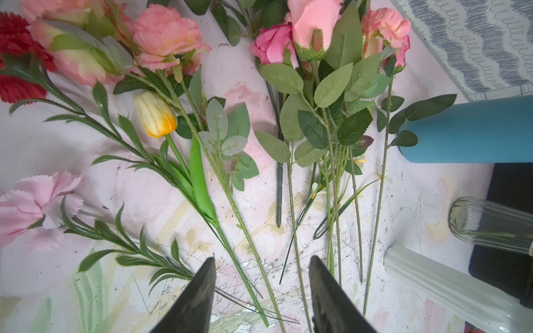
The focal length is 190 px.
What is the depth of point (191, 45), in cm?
17.0
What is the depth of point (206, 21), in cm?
22.6
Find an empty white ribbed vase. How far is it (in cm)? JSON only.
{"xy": [446, 288], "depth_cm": 28.3}
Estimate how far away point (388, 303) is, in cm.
38.6
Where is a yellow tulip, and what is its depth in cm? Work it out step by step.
Position in the image: (156, 115)
Endpoints: (140, 120), (168, 106)
Size in pixels = √((168 - 140)² + (120 - 106)²) = 31 px
True size ≈ 3.0 cm
Depth = focal length · true size / size in pixels = 190 · 3.0 / 31 = 18.4 cm
